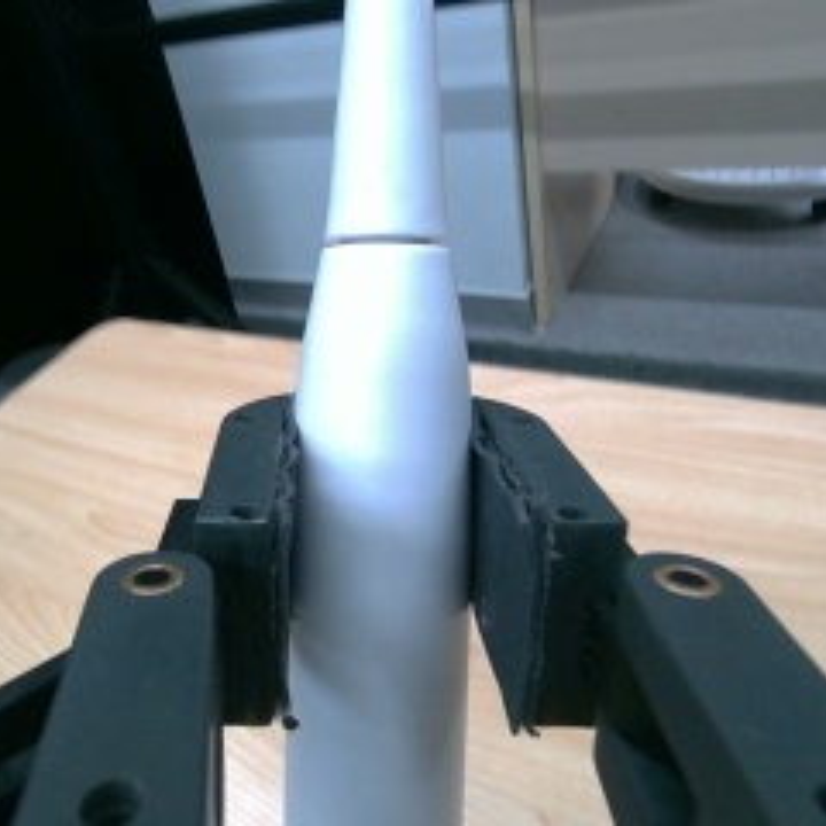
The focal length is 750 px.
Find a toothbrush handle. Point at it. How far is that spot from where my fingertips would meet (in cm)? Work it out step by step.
Where the fingertips would meet: pixel (374, 456), depth ≈ 11.2 cm
Toothbrush handle: pixel (380, 517), depth ≈ 9.1 cm
Ahead = object depth − fingertip depth = 9.1 − 11.2 = -2.1 cm
Right of the fingertips ≈ -0.1 cm
Down from the fingertips ≈ 0.6 cm
Total distance = √(ahead² + right² + down²) = √((-2.1)² + (-0.1)² + 0.6²) = 2.2 cm
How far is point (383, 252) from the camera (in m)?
0.09
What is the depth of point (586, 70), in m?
1.17
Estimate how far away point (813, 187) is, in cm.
156.9
